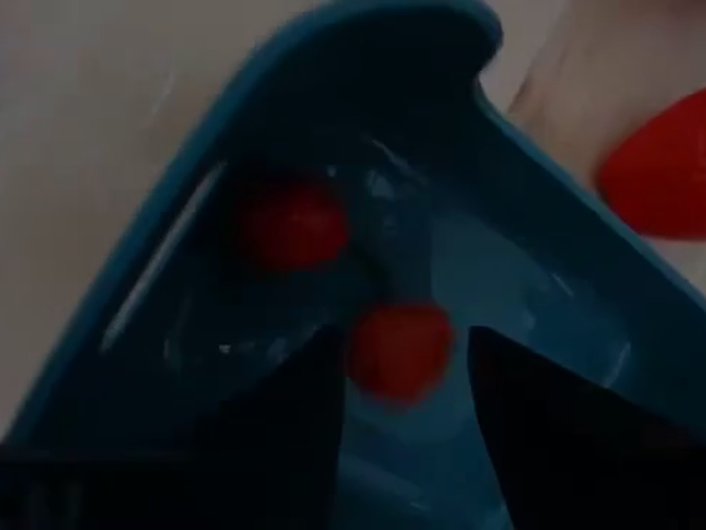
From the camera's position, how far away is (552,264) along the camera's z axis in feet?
0.422

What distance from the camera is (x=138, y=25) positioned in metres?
0.101

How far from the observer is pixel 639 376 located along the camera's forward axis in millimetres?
139

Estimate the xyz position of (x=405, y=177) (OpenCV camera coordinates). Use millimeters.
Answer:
(12, -20, 111)

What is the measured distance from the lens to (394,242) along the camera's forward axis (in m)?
0.117

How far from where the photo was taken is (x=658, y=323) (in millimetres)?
128

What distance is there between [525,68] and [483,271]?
0.054 m

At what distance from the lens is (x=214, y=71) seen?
10.6 cm

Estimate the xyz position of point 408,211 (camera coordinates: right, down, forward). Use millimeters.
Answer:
(13, -13, 115)

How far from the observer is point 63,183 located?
104mm

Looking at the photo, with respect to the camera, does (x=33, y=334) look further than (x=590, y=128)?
No

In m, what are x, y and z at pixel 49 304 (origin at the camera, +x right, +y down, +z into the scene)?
(-0.069, 0.009, 0.110)

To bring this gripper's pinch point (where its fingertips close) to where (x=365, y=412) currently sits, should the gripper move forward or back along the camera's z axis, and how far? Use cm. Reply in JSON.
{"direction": "forward", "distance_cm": 2.1}

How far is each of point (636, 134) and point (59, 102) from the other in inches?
5.53

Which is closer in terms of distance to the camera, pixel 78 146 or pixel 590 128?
pixel 78 146

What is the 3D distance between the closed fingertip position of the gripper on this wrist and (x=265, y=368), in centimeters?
3.6

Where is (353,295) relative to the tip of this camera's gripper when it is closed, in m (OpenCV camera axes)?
(-0.012, -0.013, 0.010)

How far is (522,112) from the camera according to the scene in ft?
0.413

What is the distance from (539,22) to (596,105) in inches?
1.12

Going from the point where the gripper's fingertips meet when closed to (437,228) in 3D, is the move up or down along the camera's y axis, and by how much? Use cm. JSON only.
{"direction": "up", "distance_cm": 2.9}

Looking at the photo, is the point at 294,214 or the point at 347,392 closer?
the point at 294,214

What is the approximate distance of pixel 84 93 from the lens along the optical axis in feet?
0.332

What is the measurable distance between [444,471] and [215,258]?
0.094 m
